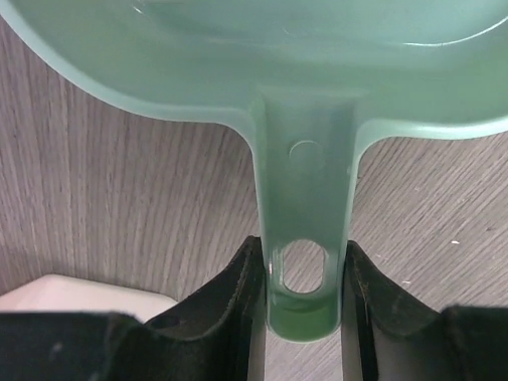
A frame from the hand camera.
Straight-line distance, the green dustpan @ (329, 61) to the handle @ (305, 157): 2.8 centimetres.
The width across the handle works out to 2.6 centimetres.
